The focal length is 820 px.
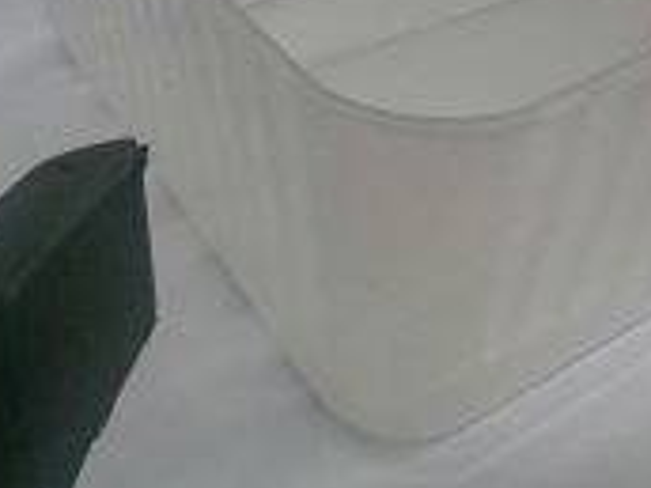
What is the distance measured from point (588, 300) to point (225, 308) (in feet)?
0.29

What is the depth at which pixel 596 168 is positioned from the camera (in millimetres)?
121

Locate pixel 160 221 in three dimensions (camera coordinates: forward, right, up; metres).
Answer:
(0.225, -0.044, 0.006)

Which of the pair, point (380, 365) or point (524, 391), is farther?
point (524, 391)

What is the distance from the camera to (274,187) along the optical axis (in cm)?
13.6

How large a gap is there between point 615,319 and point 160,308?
107 mm

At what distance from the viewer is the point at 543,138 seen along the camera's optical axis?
0.10 meters

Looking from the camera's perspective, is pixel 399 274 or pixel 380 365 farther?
pixel 380 365

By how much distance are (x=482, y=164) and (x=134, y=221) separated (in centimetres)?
4.4

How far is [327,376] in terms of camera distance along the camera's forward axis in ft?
0.54

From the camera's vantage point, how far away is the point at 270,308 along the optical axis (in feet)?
0.58

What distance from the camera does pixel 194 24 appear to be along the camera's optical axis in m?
0.14

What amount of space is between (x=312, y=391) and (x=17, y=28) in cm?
19.2

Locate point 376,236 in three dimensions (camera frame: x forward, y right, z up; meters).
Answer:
(0.119, 0.008, 0.001)

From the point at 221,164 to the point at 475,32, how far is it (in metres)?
0.07

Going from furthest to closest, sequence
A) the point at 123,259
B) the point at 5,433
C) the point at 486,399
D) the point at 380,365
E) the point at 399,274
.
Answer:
the point at 486,399 → the point at 380,365 → the point at 399,274 → the point at 123,259 → the point at 5,433

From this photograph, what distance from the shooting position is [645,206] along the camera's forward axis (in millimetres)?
142

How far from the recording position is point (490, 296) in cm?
13.3

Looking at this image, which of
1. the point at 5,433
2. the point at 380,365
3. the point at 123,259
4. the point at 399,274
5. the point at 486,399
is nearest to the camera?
the point at 5,433

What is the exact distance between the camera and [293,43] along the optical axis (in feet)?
0.62

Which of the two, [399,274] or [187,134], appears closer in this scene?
[399,274]

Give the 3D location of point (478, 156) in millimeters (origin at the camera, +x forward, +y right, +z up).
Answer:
(104, 20, 11)

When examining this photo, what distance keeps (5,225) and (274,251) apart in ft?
0.25
